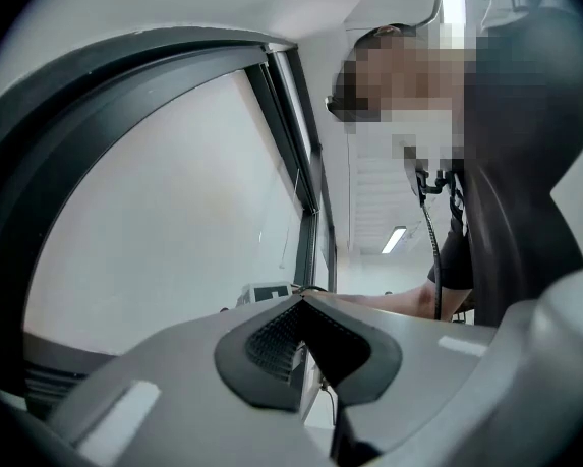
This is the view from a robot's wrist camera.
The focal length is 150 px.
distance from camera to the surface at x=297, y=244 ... 889 millimeters
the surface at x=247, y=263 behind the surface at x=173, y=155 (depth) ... 223 millimeters
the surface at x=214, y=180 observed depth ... 316 millimeters
